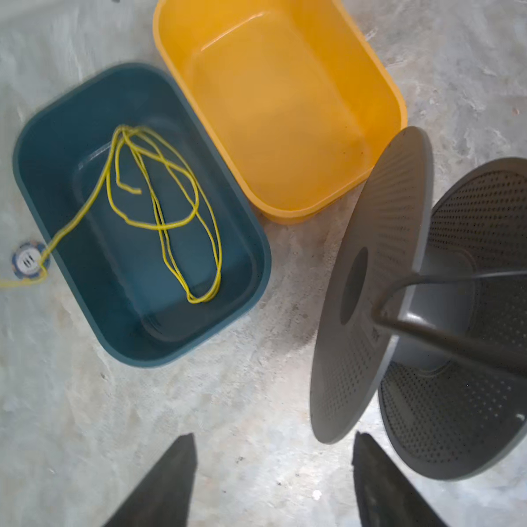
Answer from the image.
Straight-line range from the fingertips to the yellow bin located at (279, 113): 325 mm.
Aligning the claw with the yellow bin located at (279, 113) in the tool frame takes 9 mm to the right and 96 mm up.
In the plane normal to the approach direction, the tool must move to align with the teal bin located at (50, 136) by 210 mm to the left and 77 mm up.
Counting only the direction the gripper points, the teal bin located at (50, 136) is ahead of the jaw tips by 251 mm.
